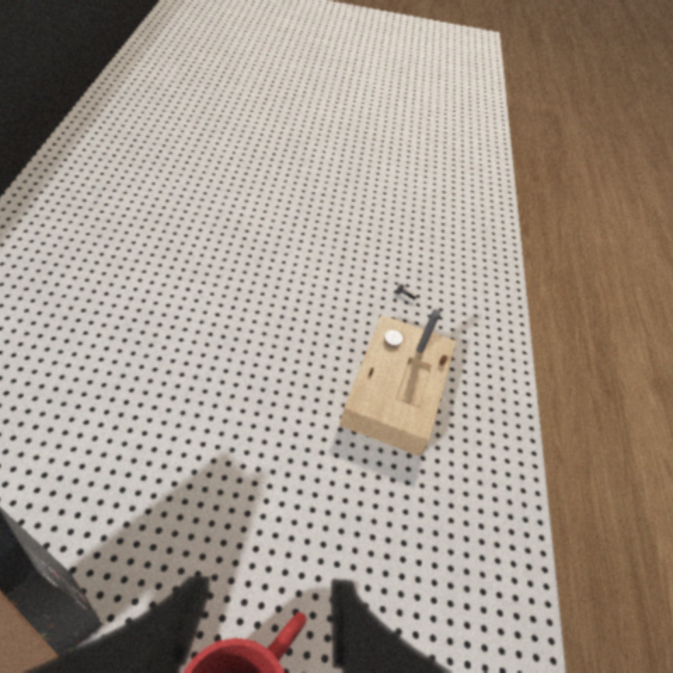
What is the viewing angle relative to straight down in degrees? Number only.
37
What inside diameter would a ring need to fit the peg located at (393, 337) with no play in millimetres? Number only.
19
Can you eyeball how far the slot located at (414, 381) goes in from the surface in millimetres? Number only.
6
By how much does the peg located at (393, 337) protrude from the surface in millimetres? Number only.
7
